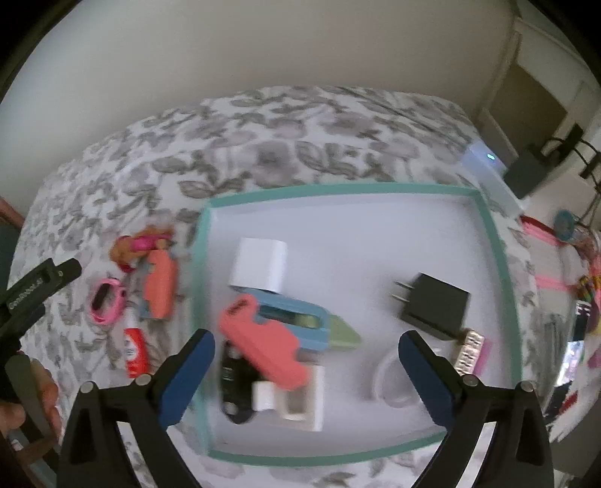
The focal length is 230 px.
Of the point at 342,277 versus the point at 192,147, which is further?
the point at 192,147

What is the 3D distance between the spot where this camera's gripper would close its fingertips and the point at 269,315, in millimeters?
43

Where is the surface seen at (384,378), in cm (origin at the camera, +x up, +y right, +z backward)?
(-9.4, 6.6, -16.8)

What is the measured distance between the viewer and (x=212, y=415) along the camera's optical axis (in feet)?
0.53

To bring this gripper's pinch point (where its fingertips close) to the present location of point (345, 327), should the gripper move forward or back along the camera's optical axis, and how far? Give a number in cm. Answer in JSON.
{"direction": "forward", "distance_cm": 4.9}

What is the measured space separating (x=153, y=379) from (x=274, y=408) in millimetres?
109

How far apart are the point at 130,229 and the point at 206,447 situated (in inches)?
10.48

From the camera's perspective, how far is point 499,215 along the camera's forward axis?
21.7 cm

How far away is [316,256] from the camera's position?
20.6 cm

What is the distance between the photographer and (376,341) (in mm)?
179

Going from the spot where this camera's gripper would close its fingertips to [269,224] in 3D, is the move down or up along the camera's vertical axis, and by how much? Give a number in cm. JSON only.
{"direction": "up", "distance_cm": 7.5}

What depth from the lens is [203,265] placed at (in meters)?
0.19

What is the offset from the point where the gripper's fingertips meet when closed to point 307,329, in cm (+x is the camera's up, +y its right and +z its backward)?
(-1.0, 0.1, -3.1)

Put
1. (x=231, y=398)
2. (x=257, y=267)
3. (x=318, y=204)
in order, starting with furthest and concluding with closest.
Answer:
(x=318, y=204), (x=257, y=267), (x=231, y=398)

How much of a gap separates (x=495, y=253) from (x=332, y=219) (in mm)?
179

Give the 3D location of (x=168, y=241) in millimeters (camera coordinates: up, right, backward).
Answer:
(26, -151, -225)

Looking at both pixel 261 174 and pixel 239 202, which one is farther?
pixel 261 174

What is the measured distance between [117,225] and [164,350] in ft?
0.64

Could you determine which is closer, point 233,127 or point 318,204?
point 318,204

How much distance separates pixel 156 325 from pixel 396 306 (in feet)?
0.76

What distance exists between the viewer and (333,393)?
16.7 centimetres

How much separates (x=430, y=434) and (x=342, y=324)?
13.8 cm

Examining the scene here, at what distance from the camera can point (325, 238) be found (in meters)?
0.21

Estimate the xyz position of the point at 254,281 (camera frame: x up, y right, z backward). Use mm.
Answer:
(-13, -38, -174)

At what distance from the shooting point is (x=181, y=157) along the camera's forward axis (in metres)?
0.25

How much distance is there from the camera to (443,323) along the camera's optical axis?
153mm

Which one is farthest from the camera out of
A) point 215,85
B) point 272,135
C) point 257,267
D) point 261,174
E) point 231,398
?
point 215,85
